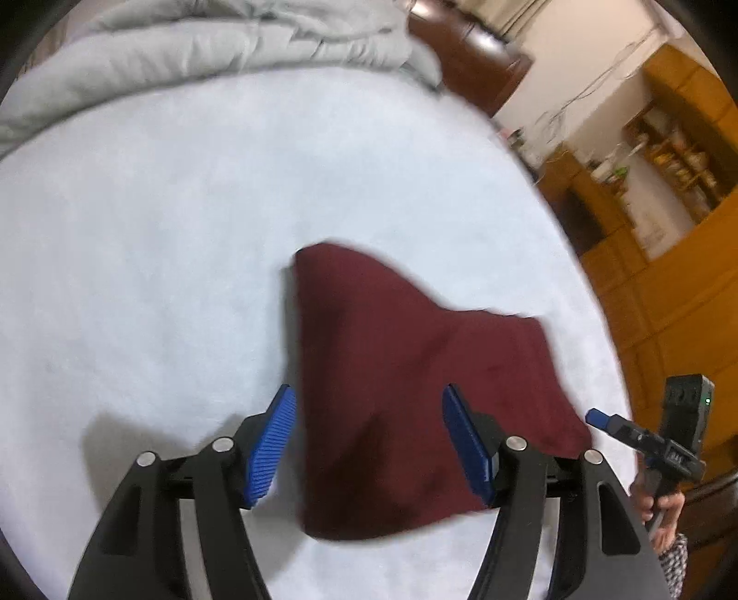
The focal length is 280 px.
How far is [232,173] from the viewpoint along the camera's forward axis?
0.870ft

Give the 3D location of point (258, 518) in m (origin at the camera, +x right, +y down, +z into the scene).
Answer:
(-0.069, 0.128, 0.134)

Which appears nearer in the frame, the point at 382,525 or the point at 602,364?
the point at 382,525

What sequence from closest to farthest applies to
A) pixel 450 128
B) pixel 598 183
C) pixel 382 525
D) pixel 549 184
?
pixel 382 525 < pixel 450 128 < pixel 598 183 < pixel 549 184

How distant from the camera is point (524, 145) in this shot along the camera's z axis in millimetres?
1610

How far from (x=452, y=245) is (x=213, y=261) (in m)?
0.316

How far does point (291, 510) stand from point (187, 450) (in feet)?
0.247

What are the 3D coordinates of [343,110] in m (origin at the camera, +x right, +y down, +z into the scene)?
(-0.053, -0.424, 0.490)

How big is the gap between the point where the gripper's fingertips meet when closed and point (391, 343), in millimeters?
62

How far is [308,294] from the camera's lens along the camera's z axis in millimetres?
203

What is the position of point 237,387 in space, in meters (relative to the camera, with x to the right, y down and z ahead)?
(-0.088, 0.050, 0.174)

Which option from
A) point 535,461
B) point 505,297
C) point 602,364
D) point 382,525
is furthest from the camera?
point 602,364

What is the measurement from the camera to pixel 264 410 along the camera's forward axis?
17.6 centimetres

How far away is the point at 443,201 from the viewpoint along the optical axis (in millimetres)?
459

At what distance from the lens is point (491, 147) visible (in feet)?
3.019

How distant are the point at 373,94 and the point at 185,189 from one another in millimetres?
649

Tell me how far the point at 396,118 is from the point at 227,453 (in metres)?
0.745

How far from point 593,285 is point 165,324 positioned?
80.20 inches

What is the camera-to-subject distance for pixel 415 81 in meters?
0.889

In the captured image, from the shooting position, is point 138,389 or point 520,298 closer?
point 138,389

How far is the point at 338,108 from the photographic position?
0.484 metres

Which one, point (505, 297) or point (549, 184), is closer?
point (505, 297)

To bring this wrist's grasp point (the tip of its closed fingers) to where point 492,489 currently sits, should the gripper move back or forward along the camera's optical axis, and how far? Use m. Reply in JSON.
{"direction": "back", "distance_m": 0.069}

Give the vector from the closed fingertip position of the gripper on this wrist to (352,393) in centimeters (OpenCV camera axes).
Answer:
(-0.9, 1.2, 3.0)

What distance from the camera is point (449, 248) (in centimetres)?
38.9

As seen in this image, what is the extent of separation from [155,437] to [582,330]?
0.708 metres

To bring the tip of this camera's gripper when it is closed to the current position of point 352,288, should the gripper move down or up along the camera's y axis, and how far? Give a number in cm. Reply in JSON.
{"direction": "up", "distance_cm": 5.2}
